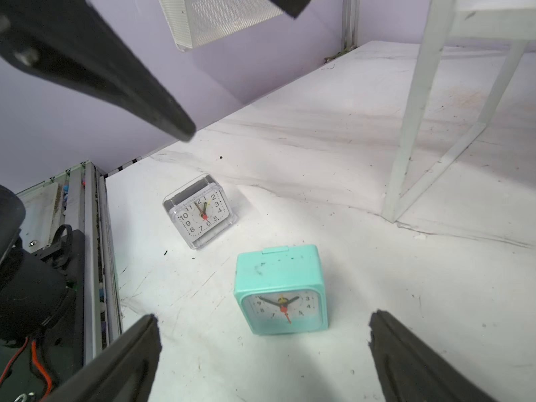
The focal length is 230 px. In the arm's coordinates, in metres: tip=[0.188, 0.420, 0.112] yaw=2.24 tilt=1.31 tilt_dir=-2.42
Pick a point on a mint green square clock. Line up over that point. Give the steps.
Mint green square clock: pixel (278, 293)
Where the gripper would land: (291, 382)
Gap right in the picture: about 0.001 m
Gap up in the picture: about 0.032 m
Picture right, in the arm's axes = (cos(yaw), sin(yaw)) = (cos(2.24), sin(2.24)) = (-0.620, 0.784)
Picture up, in the arm's axes = (-sin(yaw), cos(yaw)) = (-0.784, -0.620)
Move = gap right * picture right + gap up * picture up = 0.001 * (-0.620, 0.784) + 0.032 * (-0.784, -0.620) = (-0.026, -0.019) m
Target = tip + move = (0.188, 0.420) + (-0.026, -0.019) = (0.162, 0.401) m
Length of the move = sqrt((-0.026)^2 + (-0.019)^2) = 0.032 m
Lined up to begin with (within 0.02 m)? 0.032 >= 0.02, so no
